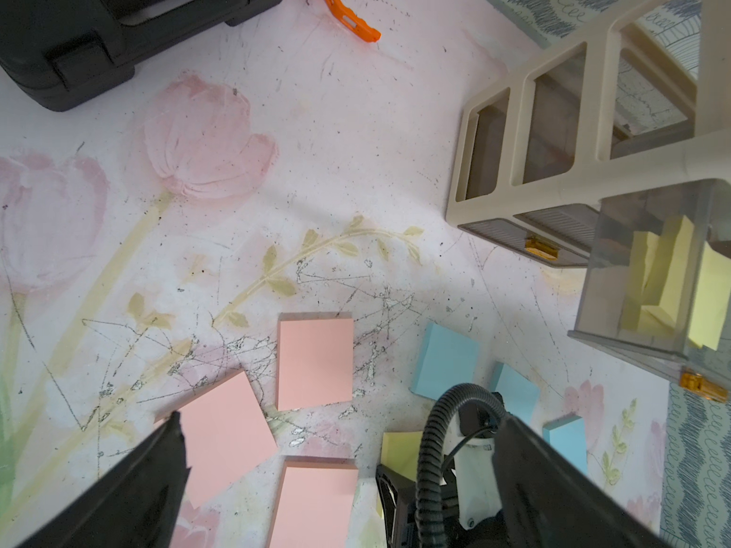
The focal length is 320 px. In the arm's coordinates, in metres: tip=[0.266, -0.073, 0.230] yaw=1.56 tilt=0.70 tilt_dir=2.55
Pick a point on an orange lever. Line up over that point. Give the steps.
Orange lever: pixel (339, 7)
Spot straight below the gripper: (243, 339)
Gap right in the picture ~ 0.084 m
Gap up in the picture ~ 0.314 m
Picture right, in the arm's axes = (cos(yaw), sin(yaw)) = (cos(1.56), sin(1.56)) = (0.011, 1.000)
Picture up, in the arm's axes = (-sin(yaw), cos(yaw)) = (-1.000, 0.011)
Move = gap right * picture right + gap up * picture up = 0.084 * (0.011, 1.000) + 0.314 * (-1.000, 0.011) = (-0.313, 0.087) m
Goal = tip + move = (0.266, -0.073) + (-0.313, 0.087) = (-0.047, 0.014) m
Distance to move = sqrt((-0.313)**2 + 0.087**2) = 0.325 m
Lined up before the move (within 0.02 m)? 0.325 >= 0.02, so no
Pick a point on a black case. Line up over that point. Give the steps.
Black case: pixel (49, 29)
Spot straight below the gripper: (243, 339)
Gap right in the picture ~ -0.129 m
Gap up in the picture ~ 0.190 m
Picture right, in the arm's axes = (cos(yaw), sin(yaw)) = (cos(1.56), sin(1.56)) = (0.011, 1.000)
Picture up, in the arm's axes = (-sin(yaw), cos(yaw)) = (-1.000, 0.011)
Move = gap right * picture right + gap up * picture up = -0.129 * (0.011, 1.000) + 0.190 * (-1.000, 0.011) = (-0.191, -0.127) m
Goal = tip + move = (0.266, -0.073) + (-0.191, -0.127) = (0.075, -0.200) m
Distance to move = sqrt((-0.191)**2 + (-0.127)**2) = 0.229 m
Lined up before the move (within 0.02 m)? 0.229 >= 0.02, so no
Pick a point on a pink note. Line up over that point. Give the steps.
Pink note: pixel (314, 342)
Spot straight below the gripper: (243, 339)
Gap right in the picture ~ 0.065 m
Gap up in the picture ~ -0.005 m
Picture right, in the arm's axes = (cos(yaw), sin(yaw)) = (cos(1.56), sin(1.56)) = (0.011, 1.000)
Picture up, in the arm's axes = (-sin(yaw), cos(yaw)) = (-1.000, 0.011)
Move = gap right * picture right + gap up * picture up = 0.065 * (0.011, 1.000) + (-0.005) * (-1.000, 0.011) = (0.006, 0.065) m
Goal = tip + move = (0.266, -0.073) + (0.006, 0.065) = (0.272, -0.008) m
Distance to move = sqrt(0.006**2 + 0.065**2) = 0.065 m
Lined up before the move (within 0.02 m)? 0.065 >= 0.02, so no
